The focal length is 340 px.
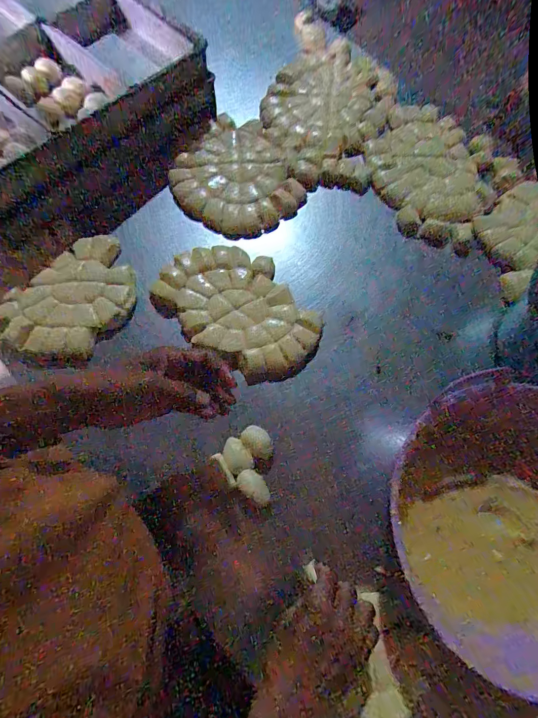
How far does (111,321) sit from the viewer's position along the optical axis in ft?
1.666

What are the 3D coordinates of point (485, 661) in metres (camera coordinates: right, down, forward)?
(0.247, 0.345, 0.391)

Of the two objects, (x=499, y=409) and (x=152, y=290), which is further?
(x=152, y=290)

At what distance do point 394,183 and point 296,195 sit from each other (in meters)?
0.175

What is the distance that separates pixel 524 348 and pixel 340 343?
251 mm

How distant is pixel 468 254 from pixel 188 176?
48.0 cm

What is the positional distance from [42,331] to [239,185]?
371 mm

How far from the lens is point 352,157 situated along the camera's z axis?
0.606 metres

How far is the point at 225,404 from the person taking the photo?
18.63 inches

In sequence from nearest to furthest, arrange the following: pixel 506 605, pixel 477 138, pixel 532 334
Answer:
1. pixel 506 605
2. pixel 532 334
3. pixel 477 138

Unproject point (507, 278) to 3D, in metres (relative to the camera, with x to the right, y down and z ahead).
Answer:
(0.373, -0.126, 0.536)

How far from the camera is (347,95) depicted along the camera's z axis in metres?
0.655

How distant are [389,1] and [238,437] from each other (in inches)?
32.27

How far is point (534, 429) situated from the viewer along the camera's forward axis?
0.434 m

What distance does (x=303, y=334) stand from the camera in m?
0.504

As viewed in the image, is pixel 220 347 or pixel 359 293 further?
pixel 359 293

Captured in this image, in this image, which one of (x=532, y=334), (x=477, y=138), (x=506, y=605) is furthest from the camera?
(x=477, y=138)

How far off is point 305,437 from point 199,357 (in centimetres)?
18.8

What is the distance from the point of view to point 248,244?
1.820 ft

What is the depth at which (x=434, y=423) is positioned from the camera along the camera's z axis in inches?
18.40

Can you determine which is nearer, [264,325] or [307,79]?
[264,325]

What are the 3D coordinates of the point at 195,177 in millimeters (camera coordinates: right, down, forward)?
(-123, -303, 571)

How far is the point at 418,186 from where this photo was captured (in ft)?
1.941
